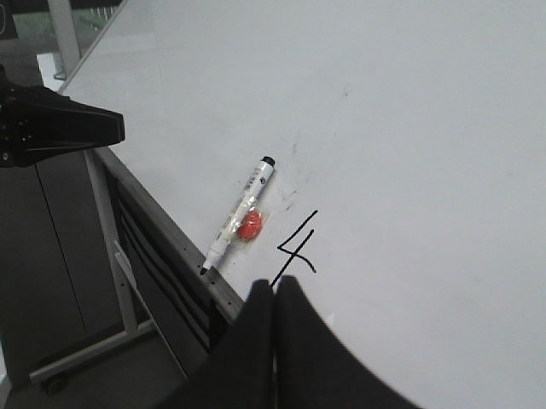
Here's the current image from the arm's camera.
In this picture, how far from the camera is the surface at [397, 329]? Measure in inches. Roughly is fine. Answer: The camera is 11 inches from the surface at [397, 329].
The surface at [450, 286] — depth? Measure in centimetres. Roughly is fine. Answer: Looks like 28 centimetres.
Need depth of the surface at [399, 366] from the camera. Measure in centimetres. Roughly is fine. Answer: About 28 centimetres.
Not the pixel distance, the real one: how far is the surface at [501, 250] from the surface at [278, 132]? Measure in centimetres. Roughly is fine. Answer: Somewhere around 24 centimetres.
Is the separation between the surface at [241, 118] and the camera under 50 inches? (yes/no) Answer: Yes.
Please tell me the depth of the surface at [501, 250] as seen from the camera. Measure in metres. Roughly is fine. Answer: Its depth is about 0.27 metres.
